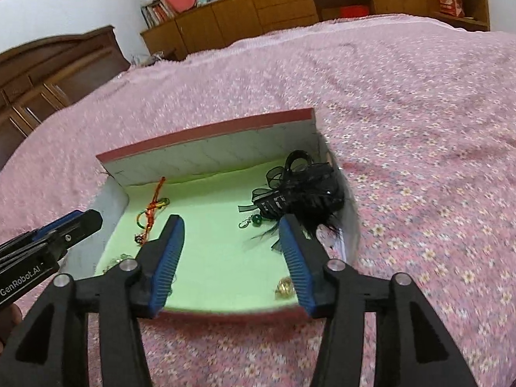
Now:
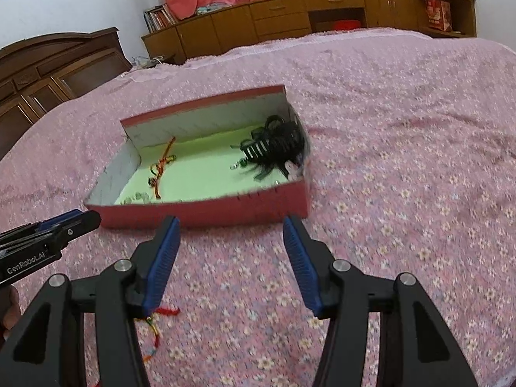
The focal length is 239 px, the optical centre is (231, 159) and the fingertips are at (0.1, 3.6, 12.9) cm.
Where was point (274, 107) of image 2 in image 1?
[298, 139]
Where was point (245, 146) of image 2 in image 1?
[259, 198]
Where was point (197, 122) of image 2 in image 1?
[192, 158]
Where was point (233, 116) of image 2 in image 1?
[240, 150]
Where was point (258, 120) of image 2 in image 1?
[275, 155]
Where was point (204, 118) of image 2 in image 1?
[200, 153]
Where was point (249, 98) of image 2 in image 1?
[263, 128]
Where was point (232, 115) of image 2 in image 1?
[239, 149]
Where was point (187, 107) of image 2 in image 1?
[177, 139]
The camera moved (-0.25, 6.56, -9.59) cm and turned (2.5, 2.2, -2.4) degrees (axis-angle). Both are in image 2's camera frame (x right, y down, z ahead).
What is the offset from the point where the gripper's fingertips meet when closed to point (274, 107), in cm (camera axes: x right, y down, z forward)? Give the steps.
Match in image 1: (298, 139)
Lens distortion: small
With the camera's turn undone = (298, 139) rotated by (-2.5, -2.2, 2.4) degrees = (289, 152)
Parallax in y = 152 - 107 = 45 px
Pixels from centre = 152 - 159 = -7 px
Depth = (focal length · move down - pixels from centre · move ahead) / parallax = (239 · 6.56 - (-7) · (-9.59)) / 45 = (1567.84 - 67.13) / 45 = 1500.71 / 45 = 33.3 cm
Right of the camera ≈ 6.2 cm
Down from the camera ≈ -7.4 cm
From the fingertips = (right, down, depth) - fingertips = (6.2, -7.4, 33.3) - (0.1, 3.6, 12.9) = (6.1, -11.0, 20.4) cm
If I closed now, would that point be between the fingertips? no
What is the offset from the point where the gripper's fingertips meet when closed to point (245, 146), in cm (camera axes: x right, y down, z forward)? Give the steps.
Match in image 1: (259, 198)
Lens distortion: small
With the camera's turn undone = (259, 198) rotated by (-2.5, -2.2, 2.4) degrees = (248, 210)
Parallax in y = 210 - 146 = 64 px
Pixels from centre = 210 - 159 = 51 px
Depth = (focal length · move down - pixels from centre · move ahead) / parallax = (239 · 6.56 - 51 · (-9.59)) / 64 = (1567.84 - (-489.09)) / 64 = 2056.93 / 64 = 32.1 cm
Right of the camera = (x - centre x) · depth / focal length = (245 - 231) · 32.1 / 239 = 1.9 cm
Down from the camera = (y - centre y) · depth / focal length = (146 - 159) · 32.1 / 239 = -1.7 cm
From the fingertips = (right, down, depth) - fingertips = (1.9, -1.7, 32.1) - (0.1, 3.6, 12.9) = (1.8, -5.3, 19.2) cm
If I closed now, would that point be between the fingertips? no
